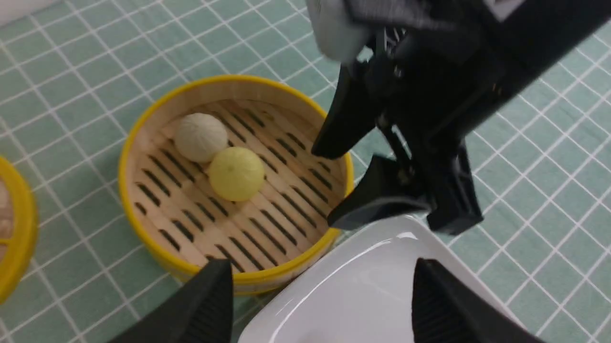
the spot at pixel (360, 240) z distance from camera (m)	0.442
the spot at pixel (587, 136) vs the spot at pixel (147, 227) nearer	spot at pixel (147, 227)
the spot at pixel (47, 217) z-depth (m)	0.442
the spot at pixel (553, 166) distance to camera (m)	0.528
